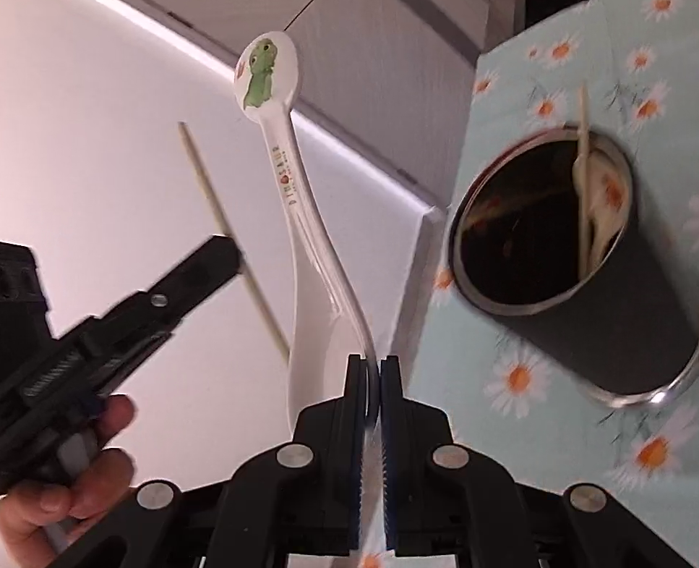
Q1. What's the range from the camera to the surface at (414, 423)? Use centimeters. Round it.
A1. 9 centimeters.

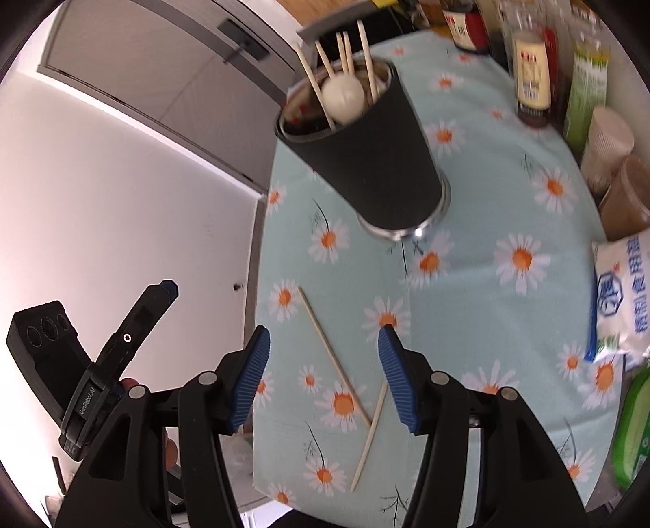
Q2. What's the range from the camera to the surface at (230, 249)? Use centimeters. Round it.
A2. 160 centimeters.

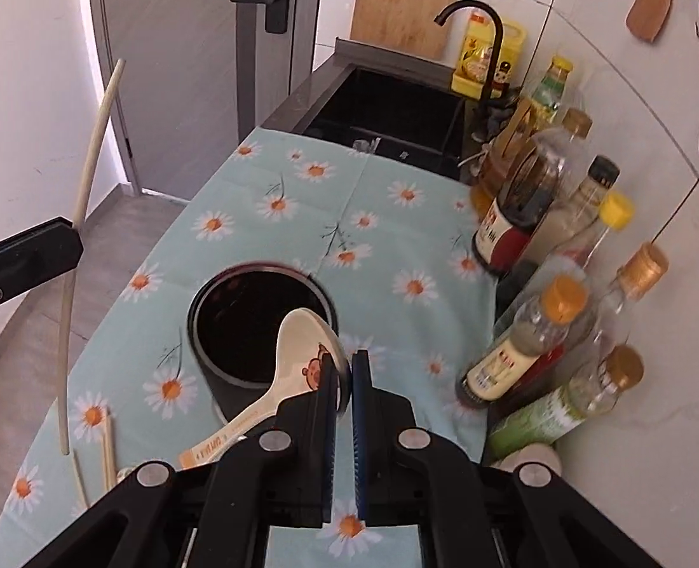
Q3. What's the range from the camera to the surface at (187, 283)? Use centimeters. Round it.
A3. 46 centimeters.

